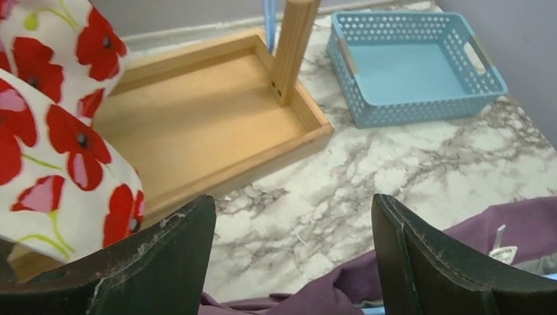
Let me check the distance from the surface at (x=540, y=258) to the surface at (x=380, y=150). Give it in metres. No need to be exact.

Looks like 0.42 metres.

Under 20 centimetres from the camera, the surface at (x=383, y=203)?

yes

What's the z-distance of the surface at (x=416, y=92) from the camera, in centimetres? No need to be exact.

Its depth is about 73 centimetres.

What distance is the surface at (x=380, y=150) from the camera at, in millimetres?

That's 655 millimetres.

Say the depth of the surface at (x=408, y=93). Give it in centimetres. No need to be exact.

Depth: 73 centimetres.

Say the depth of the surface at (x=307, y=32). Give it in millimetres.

Approximately 516 millimetres.

